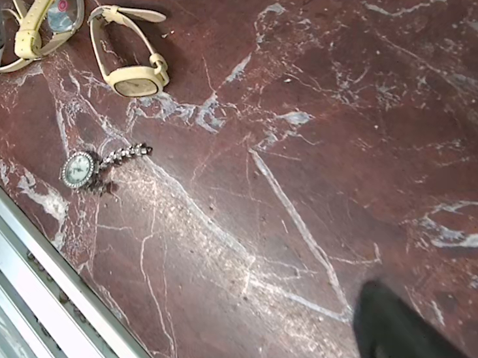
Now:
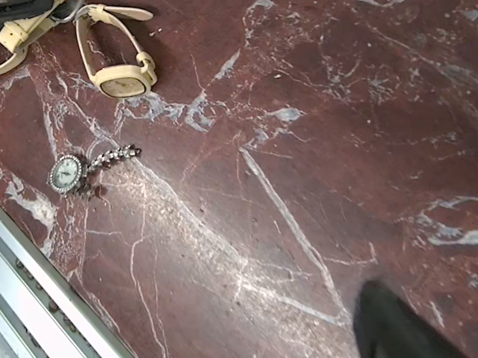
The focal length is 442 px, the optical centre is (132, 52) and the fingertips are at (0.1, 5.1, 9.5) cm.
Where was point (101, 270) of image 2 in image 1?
[111, 263]
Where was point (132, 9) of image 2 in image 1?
[145, 11]
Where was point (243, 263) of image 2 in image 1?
[250, 260]
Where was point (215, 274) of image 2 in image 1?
[223, 270]
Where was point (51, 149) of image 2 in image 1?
[64, 145]
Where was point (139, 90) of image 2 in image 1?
[151, 91]
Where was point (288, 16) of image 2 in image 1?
[299, 22]
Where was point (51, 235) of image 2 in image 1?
[62, 229]
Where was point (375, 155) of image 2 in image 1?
[381, 159]
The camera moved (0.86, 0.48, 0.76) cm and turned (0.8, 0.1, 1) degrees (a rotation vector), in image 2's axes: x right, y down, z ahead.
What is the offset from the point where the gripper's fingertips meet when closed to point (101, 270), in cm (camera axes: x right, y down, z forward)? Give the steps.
Match in image 1: (111, 263)
Lens distortion: small
Without the rotation = (111, 263) rotated by (-0.8, -0.1, -1) degrees = (114, 271)
Shift in x = 114 - 101 = 13 px
Pixels from centre = 114 - 132 = -18 px
Depth = (focal length · move right - pixels from centre · move ahead) / shift = (442 · 0.86 - (-18) · 0.76) / 13 = (380.12 - (-13.68)) / 13 = 393.8 / 13 = 30.3 cm
Right of the camera ≈ -2.1 cm
Down from the camera ≈ 14.0 cm
Offset = (right, down, depth) - fingertips = (-2.1, 14.0, 30.3) - (0.1, 5.1, 9.5) = (-2.2, 8.9, 20.8) cm
If I closed now, would that point be between the fingertips? no
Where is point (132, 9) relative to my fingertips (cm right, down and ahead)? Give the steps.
Match in image 1: (145, 11)
Lens distortion: small
Without the rotation = (145, 11) rotated by (-0.8, -0.1, -1) degrees = (144, 17)
Shift in x = 144 - 132 = 12 px
Pixels from centre = 144 - 132 = 12 px
Depth = (focal length · move right - pixels from centre · move ahead) / shift = (442 · 0.86 - 12 · 0.76) / 12 = (380.12 - 9.12) / 12 = 371 / 12 = 30.9 cm
Right of the camera ≈ 0.0 cm
Down from the camera ≈ -2.8 cm
Offset = (right, down, depth) - fingertips = (0.0, -2.8, 30.9) - (0.1, 5.1, 9.5) = (-0.1, -7.9, 21.4) cm
If I closed now, would that point be between the fingertips? no
